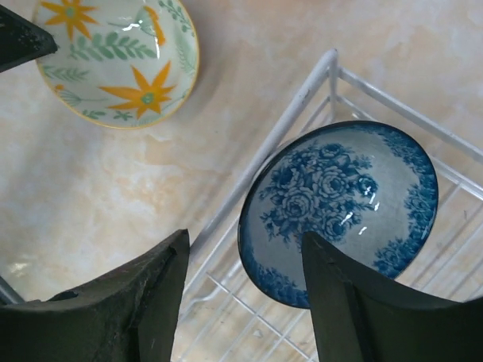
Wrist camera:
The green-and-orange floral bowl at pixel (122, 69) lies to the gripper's left.
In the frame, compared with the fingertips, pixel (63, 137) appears higher.
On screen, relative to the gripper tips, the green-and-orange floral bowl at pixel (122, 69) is higher.
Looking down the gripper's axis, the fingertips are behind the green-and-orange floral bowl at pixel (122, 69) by 7.4 inches.
